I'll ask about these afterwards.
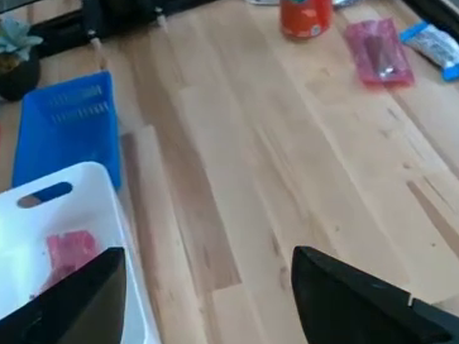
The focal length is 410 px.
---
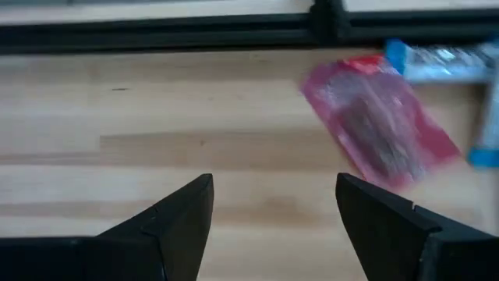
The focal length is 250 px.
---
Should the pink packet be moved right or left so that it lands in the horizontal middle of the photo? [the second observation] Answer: left
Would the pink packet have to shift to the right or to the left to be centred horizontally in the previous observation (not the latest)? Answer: left
